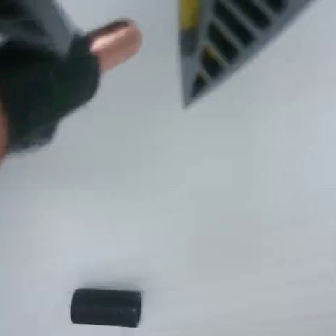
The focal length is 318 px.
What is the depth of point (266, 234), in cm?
27.1
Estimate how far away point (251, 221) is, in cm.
27.8
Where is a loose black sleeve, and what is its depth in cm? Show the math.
Pixel: (105, 307)
Edges: (71, 305), (141, 309)
Span in pixels = sqrt((141 - 71)^2 + (309 - 305)^2) = 70 px
Real span ≈ 5.2 cm
Depth = focal length * real span / span in pixels = 318 * 5.2 / 70 = 23.6 cm
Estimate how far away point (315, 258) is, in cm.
25.7
